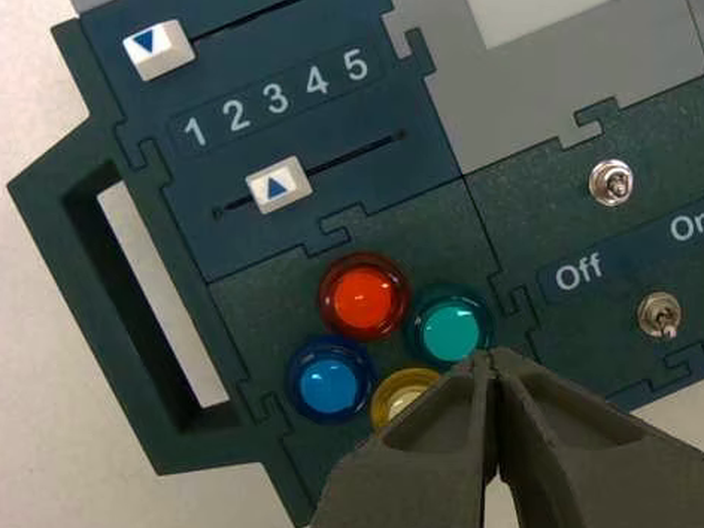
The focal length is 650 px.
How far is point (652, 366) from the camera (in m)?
0.249
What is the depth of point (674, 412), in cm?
34.5
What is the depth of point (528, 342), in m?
0.243
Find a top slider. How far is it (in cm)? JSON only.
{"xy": [158, 48], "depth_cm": 20.3}
